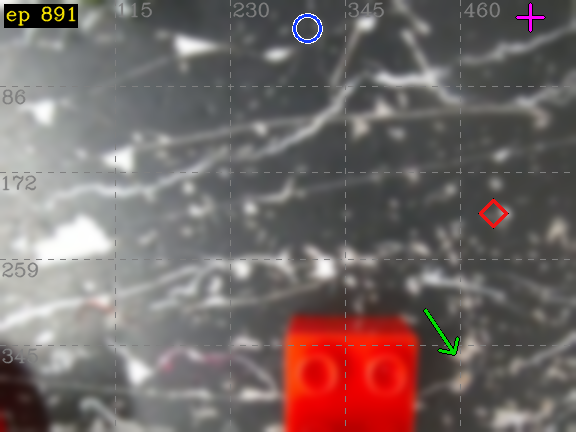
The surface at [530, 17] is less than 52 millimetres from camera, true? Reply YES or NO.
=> NO
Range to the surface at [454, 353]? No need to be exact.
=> 121 millimetres
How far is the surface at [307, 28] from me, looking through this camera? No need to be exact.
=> 123 millimetres
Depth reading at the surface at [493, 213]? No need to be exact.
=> 119 millimetres
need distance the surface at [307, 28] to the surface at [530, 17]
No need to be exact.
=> 57 millimetres
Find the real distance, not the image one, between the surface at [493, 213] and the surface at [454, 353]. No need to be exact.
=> 38 millimetres
